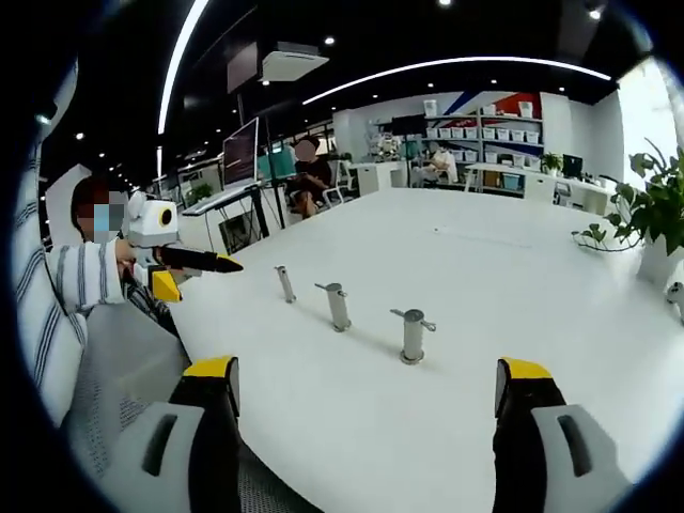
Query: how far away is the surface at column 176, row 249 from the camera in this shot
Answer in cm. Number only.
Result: 25.7
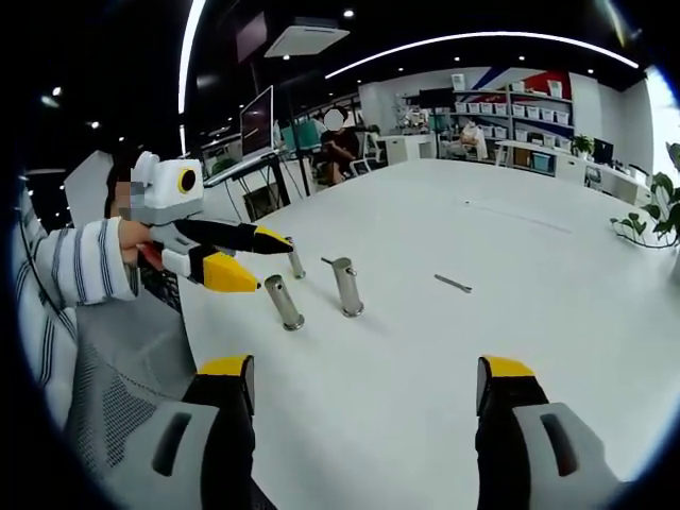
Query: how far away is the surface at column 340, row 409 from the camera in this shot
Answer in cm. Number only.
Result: 15.3
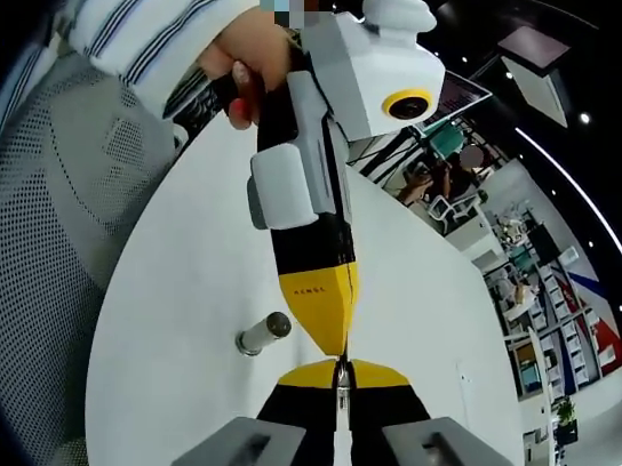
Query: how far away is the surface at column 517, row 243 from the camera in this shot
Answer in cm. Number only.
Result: 304.3
